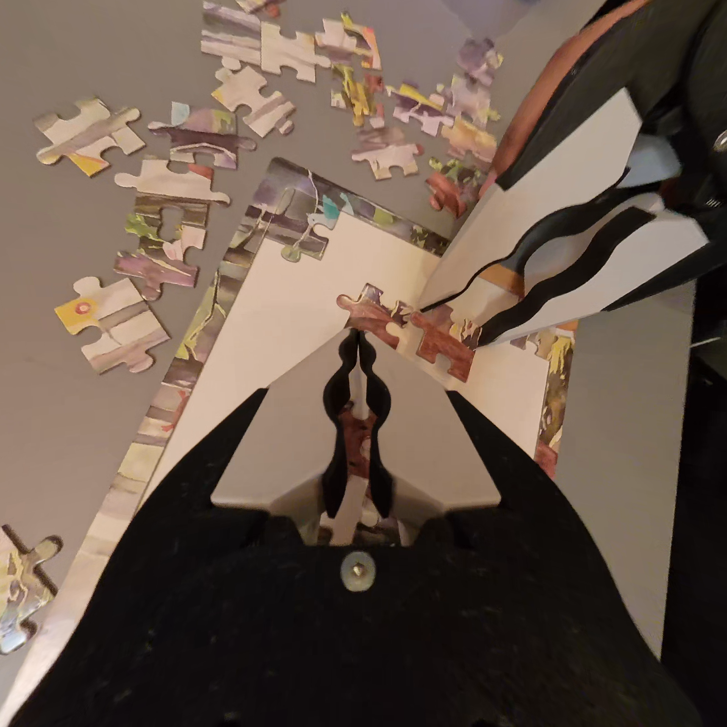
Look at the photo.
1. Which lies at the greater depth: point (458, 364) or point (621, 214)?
point (458, 364)
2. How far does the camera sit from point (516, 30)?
241 millimetres
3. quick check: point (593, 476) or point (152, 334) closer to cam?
point (152, 334)
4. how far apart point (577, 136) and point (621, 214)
44 millimetres
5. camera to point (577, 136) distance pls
102 millimetres
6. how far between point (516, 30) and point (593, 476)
338 millimetres
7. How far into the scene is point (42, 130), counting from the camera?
141 millimetres
